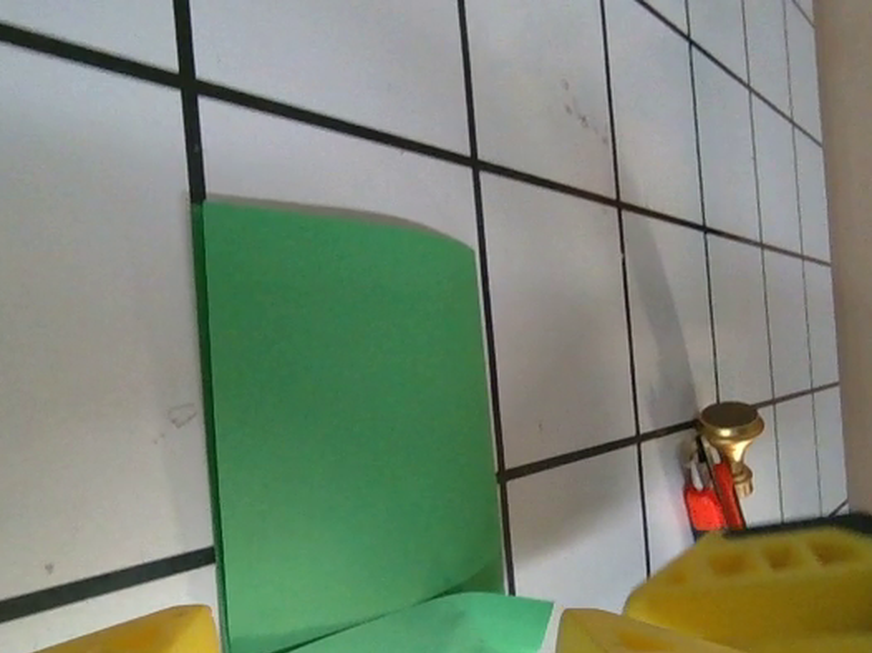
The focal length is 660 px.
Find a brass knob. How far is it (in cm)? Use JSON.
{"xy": [730, 423], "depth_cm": 30.8}
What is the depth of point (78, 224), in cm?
12.2
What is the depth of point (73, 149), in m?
0.122
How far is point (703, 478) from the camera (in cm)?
30.5
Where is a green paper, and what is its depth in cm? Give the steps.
Pixel: (353, 471)
Edge pixels: (332, 216), (364, 620)
Apparent size = sqrt((364 - 332)^2 + (620 - 216)^2) = 405 px
Real size ≈ 10.2 cm
Distance = focal length * real size / apparent size = 660 * 10.2 / 405 = 16.6 cm
